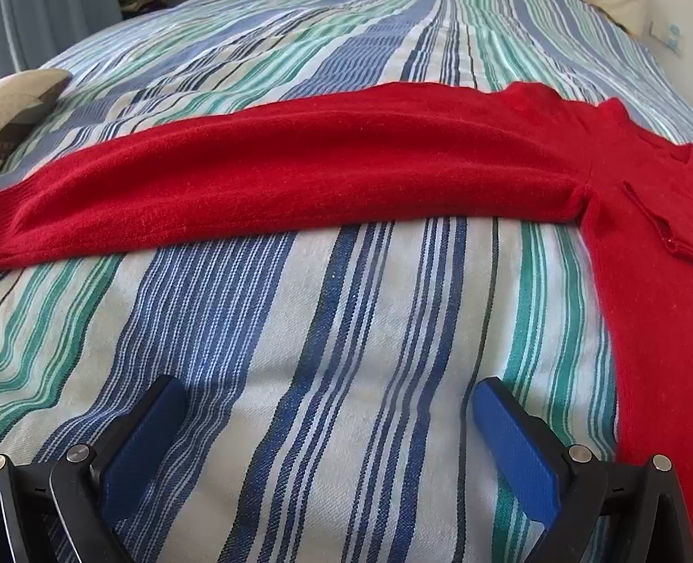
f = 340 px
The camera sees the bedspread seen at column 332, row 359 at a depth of 3.6 in.
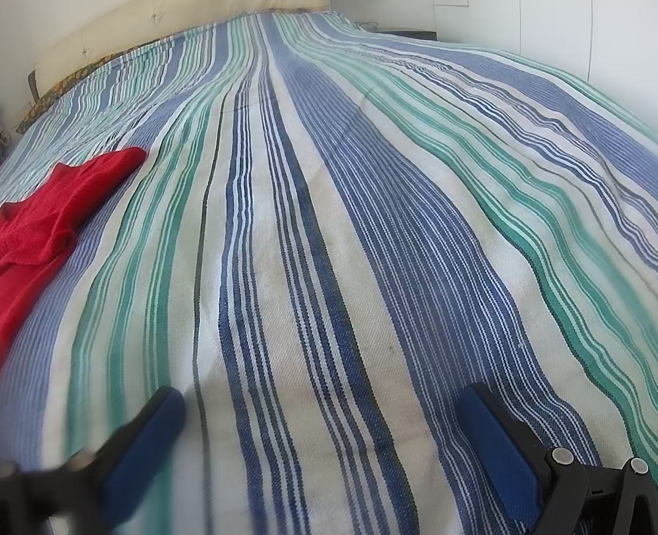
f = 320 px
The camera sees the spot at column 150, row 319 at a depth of 4.8 in.
